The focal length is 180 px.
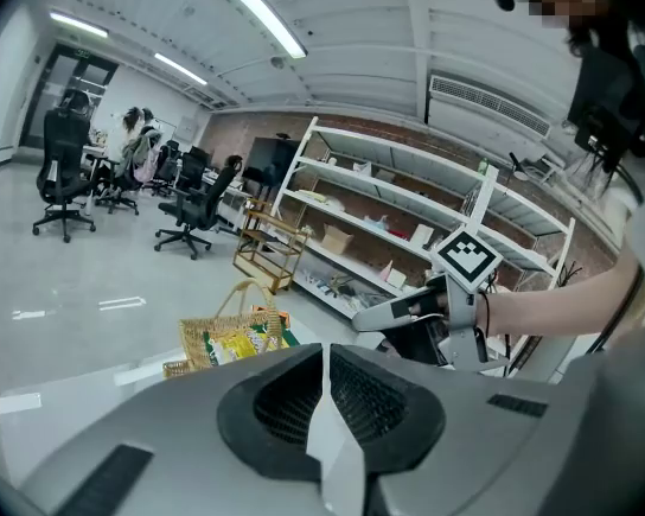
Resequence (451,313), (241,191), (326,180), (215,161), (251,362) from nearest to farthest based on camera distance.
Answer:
(251,362) < (451,313) < (326,180) < (241,191) < (215,161)

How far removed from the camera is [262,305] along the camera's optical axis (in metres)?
1.506

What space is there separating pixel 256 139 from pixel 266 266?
2.087 metres

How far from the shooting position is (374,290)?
7.115 feet

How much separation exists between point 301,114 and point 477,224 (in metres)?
3.175

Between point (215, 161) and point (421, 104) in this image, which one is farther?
point (215, 161)

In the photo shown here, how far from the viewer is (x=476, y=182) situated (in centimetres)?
125.2

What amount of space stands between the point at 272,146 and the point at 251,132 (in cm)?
148.0

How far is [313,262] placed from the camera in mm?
2467

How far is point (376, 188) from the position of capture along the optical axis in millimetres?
1758

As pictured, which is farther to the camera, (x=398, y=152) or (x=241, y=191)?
(x=241, y=191)

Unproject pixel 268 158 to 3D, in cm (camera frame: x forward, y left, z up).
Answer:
(238.0, 79.7, 146.4)

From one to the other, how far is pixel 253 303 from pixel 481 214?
6.861ft

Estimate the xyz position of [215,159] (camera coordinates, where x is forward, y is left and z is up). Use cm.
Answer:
(365.9, 260.7, 238.0)

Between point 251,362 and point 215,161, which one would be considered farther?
point 215,161

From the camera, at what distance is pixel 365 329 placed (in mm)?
204

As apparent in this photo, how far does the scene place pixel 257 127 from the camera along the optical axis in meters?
3.105

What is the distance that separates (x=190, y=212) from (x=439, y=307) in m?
1.971

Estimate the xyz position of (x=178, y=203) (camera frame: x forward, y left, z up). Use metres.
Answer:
(1.378, 1.343, 0.505)

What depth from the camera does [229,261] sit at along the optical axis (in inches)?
77.69

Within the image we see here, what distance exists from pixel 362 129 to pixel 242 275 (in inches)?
98.86

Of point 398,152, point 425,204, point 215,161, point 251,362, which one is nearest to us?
point 251,362

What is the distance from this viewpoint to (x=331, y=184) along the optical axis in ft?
7.856
